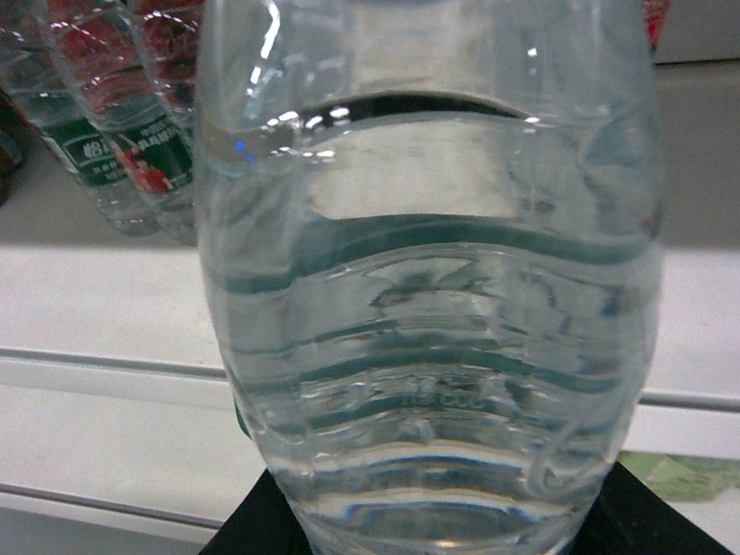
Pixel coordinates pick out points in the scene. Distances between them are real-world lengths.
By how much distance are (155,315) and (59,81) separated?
0.174m

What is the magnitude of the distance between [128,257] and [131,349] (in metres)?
0.109

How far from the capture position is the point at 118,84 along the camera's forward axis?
0.952 feet

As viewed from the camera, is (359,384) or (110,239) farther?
(110,239)

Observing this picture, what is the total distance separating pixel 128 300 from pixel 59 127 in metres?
0.135

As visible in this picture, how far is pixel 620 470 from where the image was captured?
0.076m

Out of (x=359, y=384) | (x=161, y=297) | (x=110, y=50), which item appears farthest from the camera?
(x=161, y=297)

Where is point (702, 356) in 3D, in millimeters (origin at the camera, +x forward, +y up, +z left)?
(262, -39, -185)

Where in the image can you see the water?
(428, 290)

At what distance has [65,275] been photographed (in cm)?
40.2

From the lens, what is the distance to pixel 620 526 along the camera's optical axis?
6.5 cm

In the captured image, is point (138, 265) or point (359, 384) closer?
point (359, 384)

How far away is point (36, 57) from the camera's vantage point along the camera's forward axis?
0.305 m

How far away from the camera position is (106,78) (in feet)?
0.940

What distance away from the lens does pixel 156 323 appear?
1.143 ft

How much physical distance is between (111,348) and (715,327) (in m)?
0.402

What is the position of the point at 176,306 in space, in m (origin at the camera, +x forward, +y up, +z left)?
(0.357, -0.015, 0.155)

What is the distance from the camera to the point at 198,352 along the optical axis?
0.324 metres
